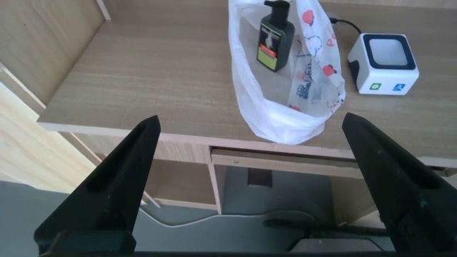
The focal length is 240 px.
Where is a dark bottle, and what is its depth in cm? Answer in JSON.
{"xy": [276, 28], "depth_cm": 43.8}
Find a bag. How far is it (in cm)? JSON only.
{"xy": [289, 99], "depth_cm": 46.7}
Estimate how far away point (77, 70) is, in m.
0.518
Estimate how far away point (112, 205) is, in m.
0.080
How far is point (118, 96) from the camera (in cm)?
47.8
